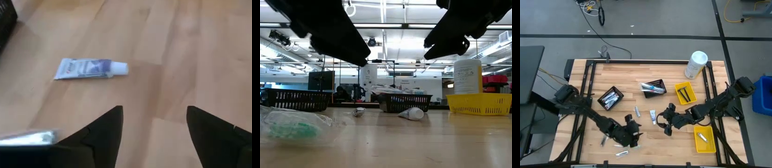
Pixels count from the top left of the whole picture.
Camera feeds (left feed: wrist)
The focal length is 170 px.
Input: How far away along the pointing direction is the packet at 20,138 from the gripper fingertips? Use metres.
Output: 0.046 m
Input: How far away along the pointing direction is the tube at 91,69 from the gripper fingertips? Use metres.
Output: 0.110 m
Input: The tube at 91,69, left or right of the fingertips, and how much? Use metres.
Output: 0.074 m left
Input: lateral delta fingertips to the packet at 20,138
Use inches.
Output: 5.4 in left
